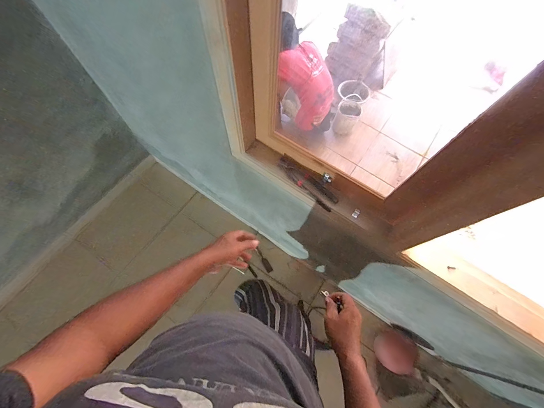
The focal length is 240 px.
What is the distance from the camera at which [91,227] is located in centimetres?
151.2

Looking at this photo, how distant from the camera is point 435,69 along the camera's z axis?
186.8cm

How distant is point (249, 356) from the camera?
13.30 inches

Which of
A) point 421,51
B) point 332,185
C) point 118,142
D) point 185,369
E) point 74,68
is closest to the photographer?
point 185,369

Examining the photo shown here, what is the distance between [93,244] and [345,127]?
75.26 inches

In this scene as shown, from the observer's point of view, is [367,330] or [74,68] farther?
[367,330]

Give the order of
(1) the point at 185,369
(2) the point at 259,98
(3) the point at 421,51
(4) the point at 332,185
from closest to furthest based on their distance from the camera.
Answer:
1. (1) the point at 185,369
2. (2) the point at 259,98
3. (4) the point at 332,185
4. (3) the point at 421,51

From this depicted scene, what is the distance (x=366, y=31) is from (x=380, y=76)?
0.37 meters

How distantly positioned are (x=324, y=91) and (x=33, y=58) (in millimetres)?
1524

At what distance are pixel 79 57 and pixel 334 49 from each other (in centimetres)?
198.5

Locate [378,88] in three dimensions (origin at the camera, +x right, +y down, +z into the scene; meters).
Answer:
(0.958, -1.041, 2.189)

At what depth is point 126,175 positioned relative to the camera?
159.6 centimetres

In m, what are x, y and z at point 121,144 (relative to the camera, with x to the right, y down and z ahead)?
(-0.930, -0.370, 1.532)

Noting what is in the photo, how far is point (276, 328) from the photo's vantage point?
0.65 m

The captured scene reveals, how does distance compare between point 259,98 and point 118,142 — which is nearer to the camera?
point 259,98

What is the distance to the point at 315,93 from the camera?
1723 mm

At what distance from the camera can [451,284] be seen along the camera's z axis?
67.5 centimetres

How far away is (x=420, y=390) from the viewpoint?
116.9 centimetres

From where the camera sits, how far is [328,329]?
1.707ft

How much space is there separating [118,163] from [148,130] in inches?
19.05

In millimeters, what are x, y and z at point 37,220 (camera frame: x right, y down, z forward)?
(-1231, 89, 1301)

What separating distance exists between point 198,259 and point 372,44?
7.775 ft

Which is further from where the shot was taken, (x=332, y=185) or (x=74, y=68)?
(x=74, y=68)
